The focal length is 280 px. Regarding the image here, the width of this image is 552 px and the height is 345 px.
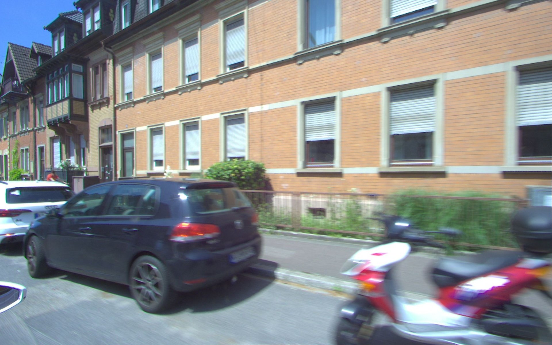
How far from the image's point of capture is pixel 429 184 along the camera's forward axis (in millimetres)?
6352

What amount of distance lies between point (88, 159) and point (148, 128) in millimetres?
6396

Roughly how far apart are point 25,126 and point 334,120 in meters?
26.9

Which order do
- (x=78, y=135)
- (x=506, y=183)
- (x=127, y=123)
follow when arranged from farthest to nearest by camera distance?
(x=78, y=135), (x=127, y=123), (x=506, y=183)

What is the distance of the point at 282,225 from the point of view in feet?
21.8

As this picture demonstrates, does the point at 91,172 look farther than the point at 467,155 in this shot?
Yes

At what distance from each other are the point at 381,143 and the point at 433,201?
7.24 ft

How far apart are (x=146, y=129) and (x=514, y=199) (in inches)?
520

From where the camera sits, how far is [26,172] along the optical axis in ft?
73.8

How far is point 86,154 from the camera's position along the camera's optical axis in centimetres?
1761

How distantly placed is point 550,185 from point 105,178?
59.0 ft

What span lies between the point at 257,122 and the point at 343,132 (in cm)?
301

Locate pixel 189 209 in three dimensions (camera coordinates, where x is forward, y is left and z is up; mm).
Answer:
(3273, 1009, -353)

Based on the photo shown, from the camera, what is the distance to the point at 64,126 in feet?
55.2

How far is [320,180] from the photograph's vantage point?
26.2ft

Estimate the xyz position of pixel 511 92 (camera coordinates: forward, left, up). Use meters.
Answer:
(5.55, -4.63, 1.62)

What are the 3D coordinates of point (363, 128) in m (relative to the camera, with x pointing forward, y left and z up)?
(7.23, -2.24, 1.20)

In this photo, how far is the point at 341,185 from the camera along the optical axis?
762 centimetres

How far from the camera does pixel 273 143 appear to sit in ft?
29.3

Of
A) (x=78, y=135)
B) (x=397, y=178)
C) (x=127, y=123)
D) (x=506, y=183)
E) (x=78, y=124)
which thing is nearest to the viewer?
(x=506, y=183)

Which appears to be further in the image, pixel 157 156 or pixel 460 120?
pixel 157 156

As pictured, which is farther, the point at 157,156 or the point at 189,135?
the point at 157,156

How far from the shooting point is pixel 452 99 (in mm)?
6126
